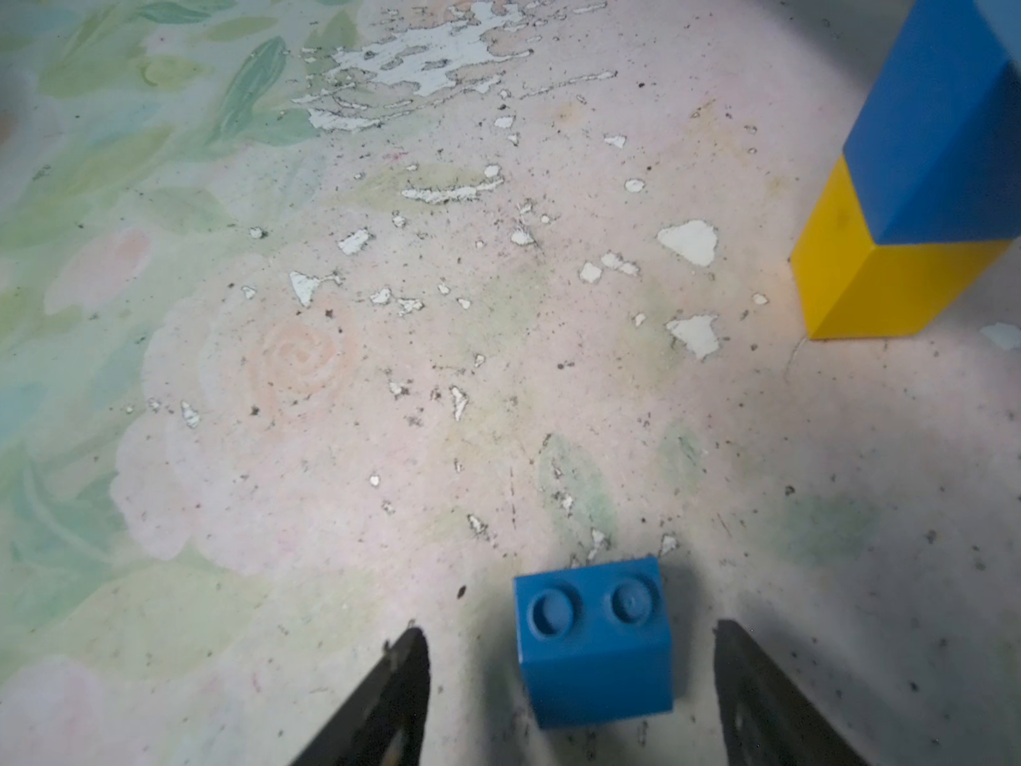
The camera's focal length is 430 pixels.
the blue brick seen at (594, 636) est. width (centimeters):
3.1
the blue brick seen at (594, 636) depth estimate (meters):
0.088
